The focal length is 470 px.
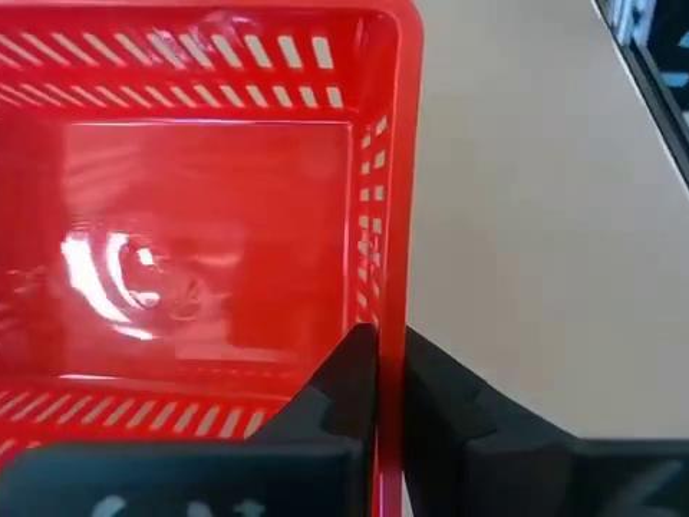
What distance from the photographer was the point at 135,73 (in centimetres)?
14.6

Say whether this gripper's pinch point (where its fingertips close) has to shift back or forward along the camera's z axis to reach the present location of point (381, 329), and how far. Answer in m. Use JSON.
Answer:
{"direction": "back", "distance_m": 0.022}

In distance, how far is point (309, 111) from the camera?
16.3cm

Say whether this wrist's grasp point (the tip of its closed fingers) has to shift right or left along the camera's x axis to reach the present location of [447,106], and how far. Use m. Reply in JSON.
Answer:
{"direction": "right", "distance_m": 0.045}

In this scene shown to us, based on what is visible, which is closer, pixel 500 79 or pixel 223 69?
pixel 223 69

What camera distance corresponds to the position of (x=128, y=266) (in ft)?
0.59

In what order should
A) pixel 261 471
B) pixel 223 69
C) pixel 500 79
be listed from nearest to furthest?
1. pixel 261 471
2. pixel 223 69
3. pixel 500 79

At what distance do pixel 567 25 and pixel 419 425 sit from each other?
0.30m

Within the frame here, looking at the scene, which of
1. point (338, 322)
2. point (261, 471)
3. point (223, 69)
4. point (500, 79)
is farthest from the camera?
point (500, 79)

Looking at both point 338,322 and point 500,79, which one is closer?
point 338,322

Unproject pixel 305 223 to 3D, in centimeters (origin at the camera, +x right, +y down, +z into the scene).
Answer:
(-1.5, -1.3, 17.4)

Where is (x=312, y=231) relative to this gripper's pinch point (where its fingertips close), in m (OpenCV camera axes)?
(-0.021, -0.030, 0.065)

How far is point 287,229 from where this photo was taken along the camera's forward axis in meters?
0.17

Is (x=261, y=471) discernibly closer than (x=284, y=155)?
Yes

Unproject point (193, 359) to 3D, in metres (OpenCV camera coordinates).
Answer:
(-0.059, 0.039, 0.180)

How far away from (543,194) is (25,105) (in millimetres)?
234

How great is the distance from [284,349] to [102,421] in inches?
2.74

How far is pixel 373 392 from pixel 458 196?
17.5 centimetres

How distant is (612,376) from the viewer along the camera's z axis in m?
0.21

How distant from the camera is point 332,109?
16.1cm

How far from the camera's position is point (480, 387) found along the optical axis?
0.07m

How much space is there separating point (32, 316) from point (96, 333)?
28 millimetres

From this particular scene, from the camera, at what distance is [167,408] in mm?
171

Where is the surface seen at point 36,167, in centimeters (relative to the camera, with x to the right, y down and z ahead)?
(-12.2, -3.6, 18.1)

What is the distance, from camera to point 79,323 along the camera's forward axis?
0.596ft

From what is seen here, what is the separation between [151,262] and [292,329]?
2.40 inches

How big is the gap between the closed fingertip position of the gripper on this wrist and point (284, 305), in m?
0.07
